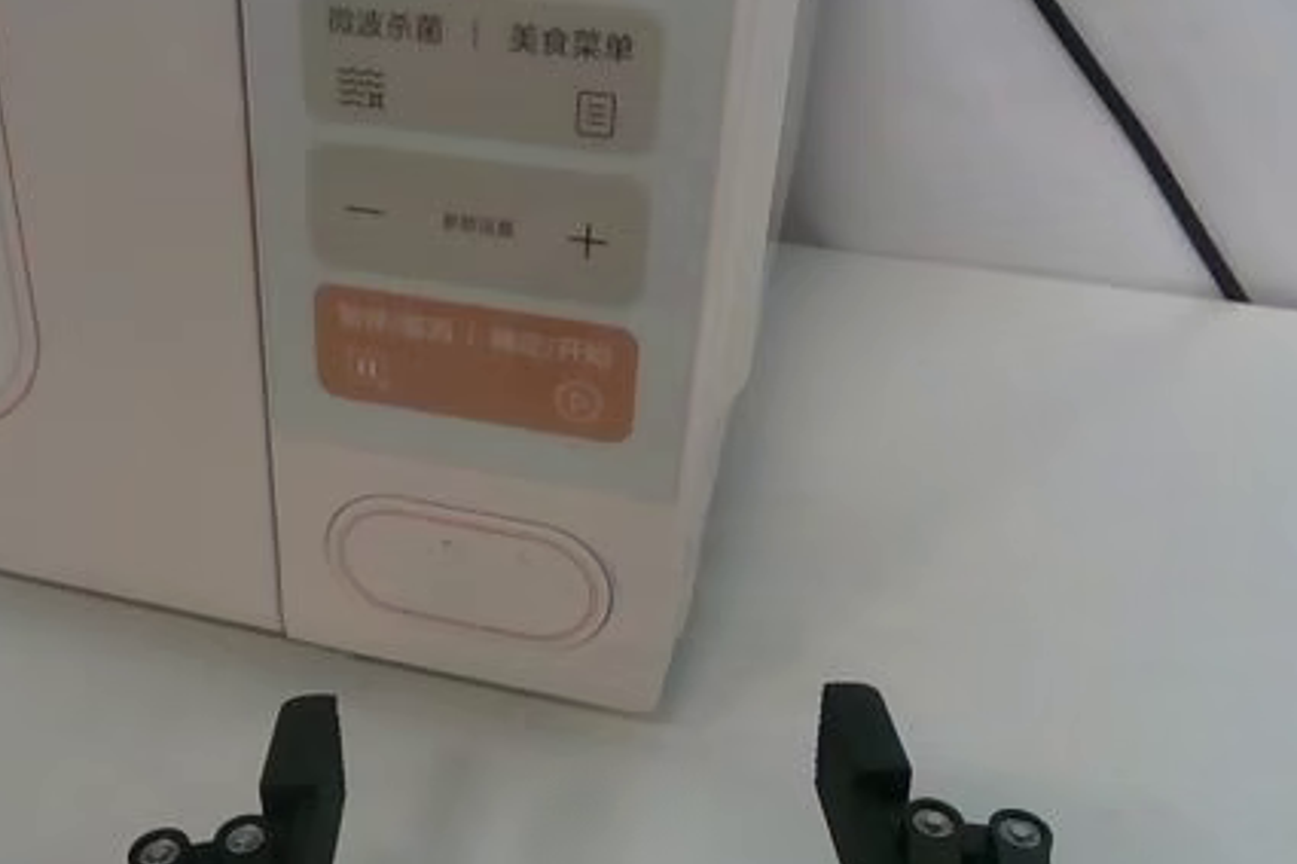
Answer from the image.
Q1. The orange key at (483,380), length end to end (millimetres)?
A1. ~58 mm

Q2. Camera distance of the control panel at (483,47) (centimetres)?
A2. ~18.5 cm

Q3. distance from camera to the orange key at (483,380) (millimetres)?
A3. ~211 mm

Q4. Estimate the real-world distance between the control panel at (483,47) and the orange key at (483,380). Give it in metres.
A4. ~0.058 m

